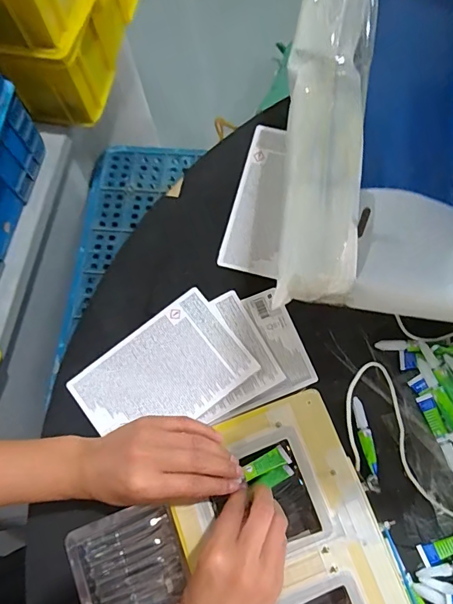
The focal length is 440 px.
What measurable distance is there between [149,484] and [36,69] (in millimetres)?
689

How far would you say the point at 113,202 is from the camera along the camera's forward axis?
0.968 meters

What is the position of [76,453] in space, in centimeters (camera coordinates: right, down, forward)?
(-12.8, 13.2, 37.6)

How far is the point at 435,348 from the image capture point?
1.415 feet

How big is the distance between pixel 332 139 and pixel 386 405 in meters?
0.258

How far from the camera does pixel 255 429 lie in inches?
15.73

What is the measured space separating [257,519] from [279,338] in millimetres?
199

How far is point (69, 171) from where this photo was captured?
0.911 m

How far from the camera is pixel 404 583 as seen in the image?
0.357 metres

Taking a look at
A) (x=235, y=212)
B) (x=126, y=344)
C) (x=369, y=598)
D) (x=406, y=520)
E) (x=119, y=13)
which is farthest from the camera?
(x=119, y=13)

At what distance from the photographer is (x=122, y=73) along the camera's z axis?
1120 millimetres

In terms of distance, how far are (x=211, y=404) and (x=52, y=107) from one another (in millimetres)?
639

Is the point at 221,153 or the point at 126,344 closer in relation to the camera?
the point at 126,344

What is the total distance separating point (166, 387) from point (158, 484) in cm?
12.9

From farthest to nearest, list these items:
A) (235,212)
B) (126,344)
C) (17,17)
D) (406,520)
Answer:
(17,17) → (235,212) → (126,344) → (406,520)

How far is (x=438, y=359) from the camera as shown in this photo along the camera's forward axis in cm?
43.3

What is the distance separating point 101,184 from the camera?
0.977 meters

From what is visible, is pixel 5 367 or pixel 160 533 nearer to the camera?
pixel 160 533

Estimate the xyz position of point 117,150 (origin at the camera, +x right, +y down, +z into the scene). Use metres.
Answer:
(-0.221, -0.307, 0.998)

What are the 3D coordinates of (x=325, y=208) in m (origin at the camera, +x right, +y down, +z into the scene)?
(0.082, -0.073, 0.361)

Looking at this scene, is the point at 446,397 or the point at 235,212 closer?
the point at 446,397

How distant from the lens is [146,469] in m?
0.333

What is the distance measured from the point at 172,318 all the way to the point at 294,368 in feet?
0.461
